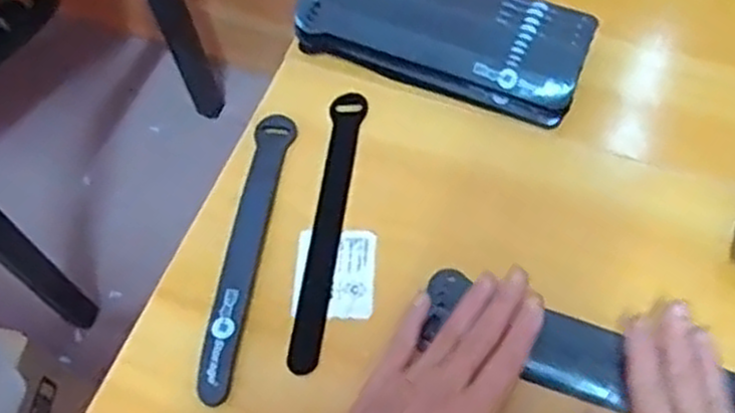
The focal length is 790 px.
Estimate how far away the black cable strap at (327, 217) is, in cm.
51.2
